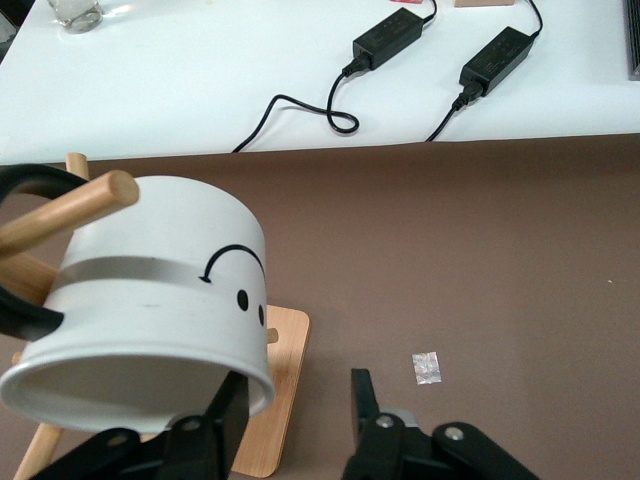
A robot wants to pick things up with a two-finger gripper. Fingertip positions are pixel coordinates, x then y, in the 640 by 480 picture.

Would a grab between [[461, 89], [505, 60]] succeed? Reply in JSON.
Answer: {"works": false, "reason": "too_narrow"}

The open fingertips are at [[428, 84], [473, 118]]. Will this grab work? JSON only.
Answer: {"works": false, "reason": "off_balance"}

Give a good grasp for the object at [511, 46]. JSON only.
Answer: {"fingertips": [[463, 60], [512, 82]]}

